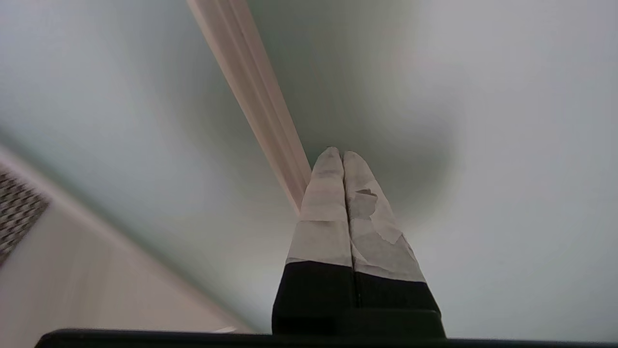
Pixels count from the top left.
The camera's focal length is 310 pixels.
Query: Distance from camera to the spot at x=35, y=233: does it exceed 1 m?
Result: no
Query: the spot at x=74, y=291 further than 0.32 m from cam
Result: yes
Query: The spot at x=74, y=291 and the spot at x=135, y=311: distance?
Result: ~0.156 m
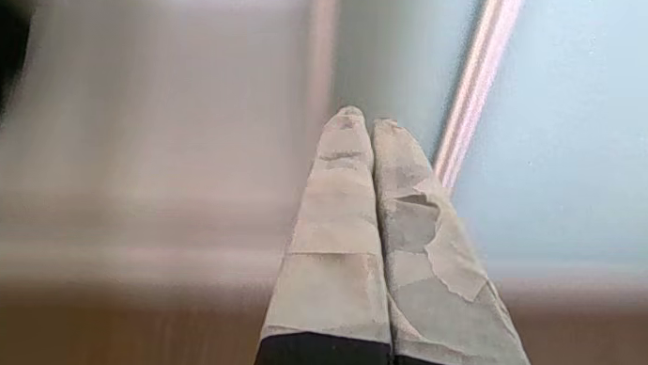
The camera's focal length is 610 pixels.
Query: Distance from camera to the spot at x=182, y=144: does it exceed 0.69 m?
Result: yes
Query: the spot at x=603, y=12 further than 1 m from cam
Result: no
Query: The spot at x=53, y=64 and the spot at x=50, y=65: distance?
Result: ~0.006 m
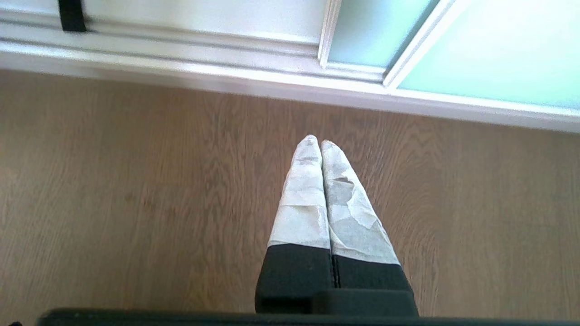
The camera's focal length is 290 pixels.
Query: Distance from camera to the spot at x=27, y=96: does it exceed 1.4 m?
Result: no
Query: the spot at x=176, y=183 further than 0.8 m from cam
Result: no
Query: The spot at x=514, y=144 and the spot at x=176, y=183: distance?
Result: ~0.779 m
